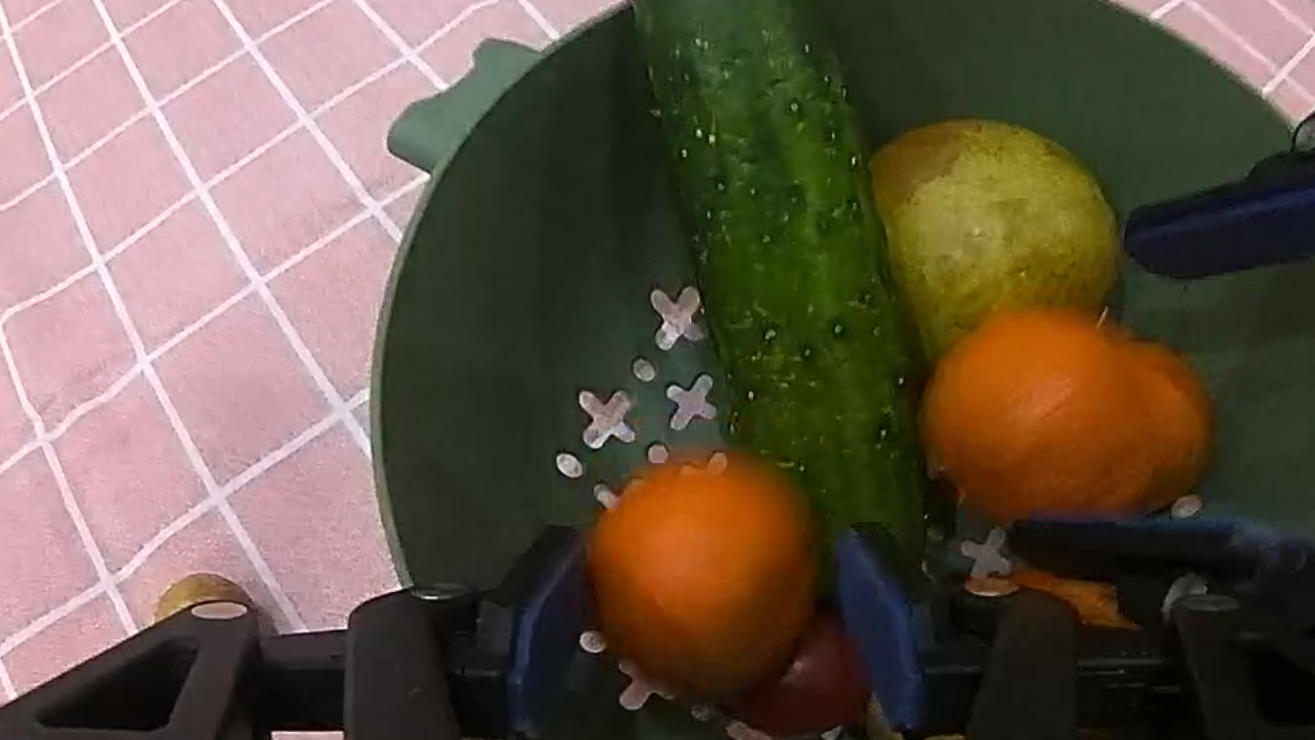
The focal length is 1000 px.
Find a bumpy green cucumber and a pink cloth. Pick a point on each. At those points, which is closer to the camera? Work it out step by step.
Bumpy green cucumber: pixel (776, 219), depth ≈ 18.1 cm
Pink cloth: pixel (36, 166), depth ≈ 28.5 cm
Comparison: 18.1 < 28.5
Closer to the camera: bumpy green cucumber
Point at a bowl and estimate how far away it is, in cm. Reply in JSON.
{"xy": [1314, 354], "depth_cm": 19.3}
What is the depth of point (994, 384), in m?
0.183
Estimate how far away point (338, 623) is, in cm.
21.7
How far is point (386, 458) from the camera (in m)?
0.150
